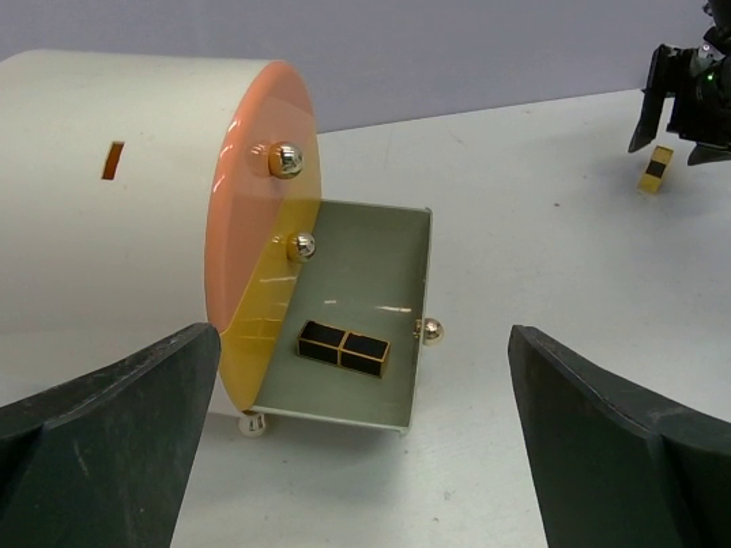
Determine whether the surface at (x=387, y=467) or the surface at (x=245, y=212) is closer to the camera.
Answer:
The surface at (x=245, y=212) is closest.
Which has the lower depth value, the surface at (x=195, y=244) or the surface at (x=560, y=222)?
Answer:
The surface at (x=195, y=244), it seems.
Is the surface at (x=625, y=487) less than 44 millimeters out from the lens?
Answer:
nope
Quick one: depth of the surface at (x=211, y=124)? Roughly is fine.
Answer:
276 millimeters from the camera.
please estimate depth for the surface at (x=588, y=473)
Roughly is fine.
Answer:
That's 92 millimeters.
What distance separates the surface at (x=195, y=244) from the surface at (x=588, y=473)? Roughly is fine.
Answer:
Around 215 millimeters, point to point.
